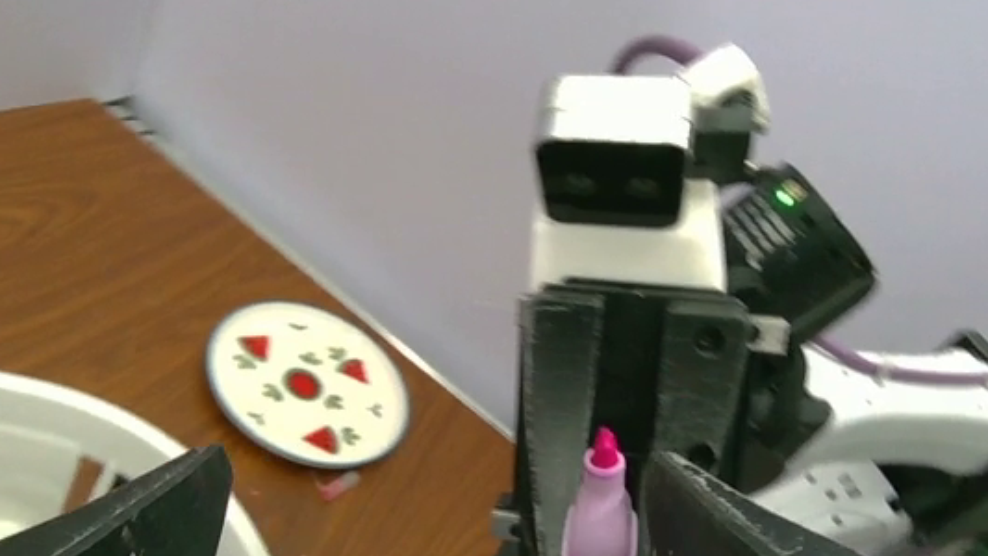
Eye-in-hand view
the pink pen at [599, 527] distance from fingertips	0.035 metres
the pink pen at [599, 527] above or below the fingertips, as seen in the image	below
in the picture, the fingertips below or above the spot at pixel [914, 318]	below
